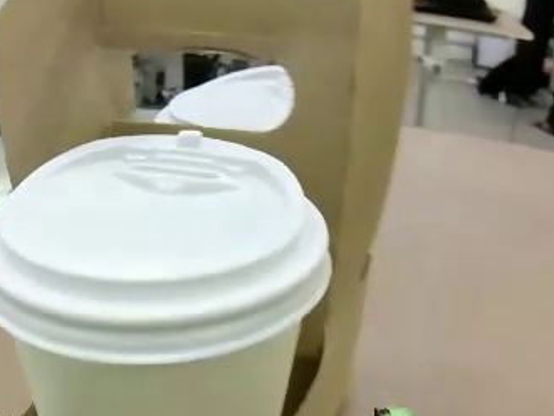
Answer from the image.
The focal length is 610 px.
**Question:** Tell me which of the carrier @ (195, 26) and the spot at (410, 257) is more distant from the lens.
**Answer:** The spot at (410, 257)

**Question:** depth of the spot at (113, 245)
Report lengths in cm.
**Answer:** Roughly 12.1cm

**Question:** I'm checking: the spot at (339, 158) further than 45cm from the camera?
**Answer:** No

**Question:** Work out how far the spot at (551, 309) is from the camera's viewpoint. Report lengths in cm.
**Answer:** Roughly 42.3cm

**Question:** The spot at (182, 383) is how far from the camera? Report lengths in cm.
**Answer:** Roughly 12.5cm

**Question:** I'd like to know which is nearer the camera: the spot at (507, 364) or the spot at (418, 239).
**Answer:** The spot at (507, 364)

